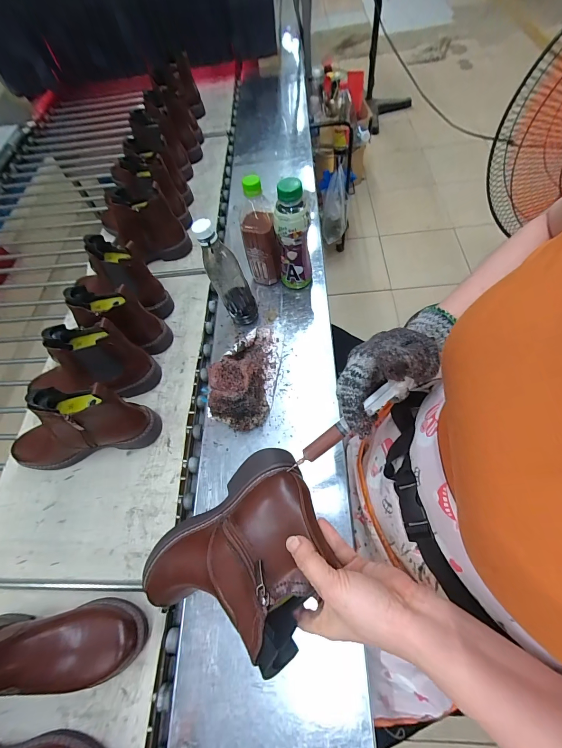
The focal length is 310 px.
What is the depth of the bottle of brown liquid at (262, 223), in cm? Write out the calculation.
Edges: (249, 174), (269, 285)
Actual span ≈ 21.3 cm
Apparent span = √((269 − 249)² + (285 − 174)²) = 113 px
Depth = focal length × actual span ÷ apparent span = 310 × 21.3 ÷ 113 = 58.4 cm
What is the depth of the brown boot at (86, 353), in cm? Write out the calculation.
Edges: (36, 377), (155, 387)
Actual span ≈ 21.0 cm
Apparent span = √((155 − 36)² + (387 − 377)²) = 119 px
Depth = focal length × actual span ÷ apparent span = 310 × 21.0 ÷ 119 = 54.7 cm
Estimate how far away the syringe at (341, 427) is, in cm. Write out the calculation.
Edges: (296, 461), (413, 379)
Actual span ≈ 15.3 cm
Apparent span = √((413 − 296)² + (461 − 379)²) = 143 px
Depth = focal length × actual span ÷ apparent span = 310 × 15.3 ÷ 143 = 33.2 cm
